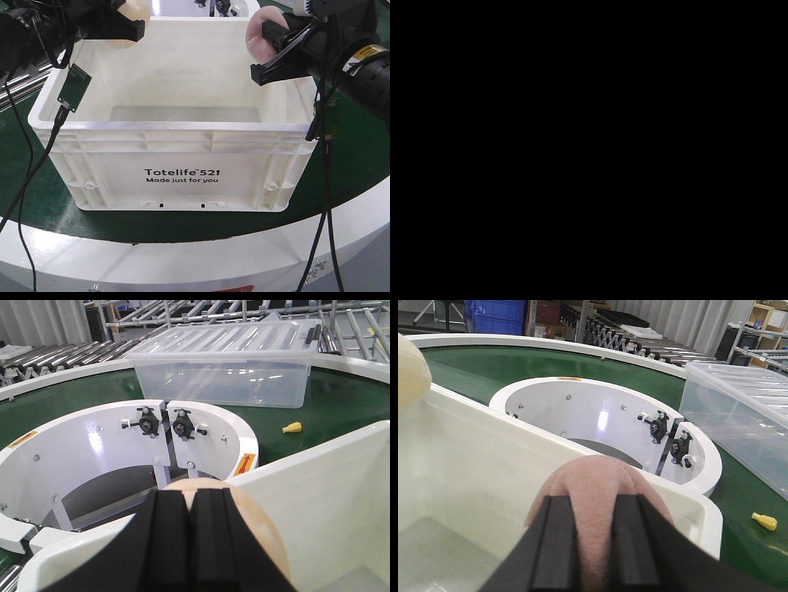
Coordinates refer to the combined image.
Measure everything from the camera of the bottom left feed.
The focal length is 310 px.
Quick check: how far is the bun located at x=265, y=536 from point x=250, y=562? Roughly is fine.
9 cm
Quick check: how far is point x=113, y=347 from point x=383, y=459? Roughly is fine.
203 cm
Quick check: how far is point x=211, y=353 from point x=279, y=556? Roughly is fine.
78 cm
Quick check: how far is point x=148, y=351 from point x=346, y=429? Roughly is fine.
65 cm
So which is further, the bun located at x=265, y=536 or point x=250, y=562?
the bun located at x=265, y=536
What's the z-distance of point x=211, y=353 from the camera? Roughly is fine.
88 cm
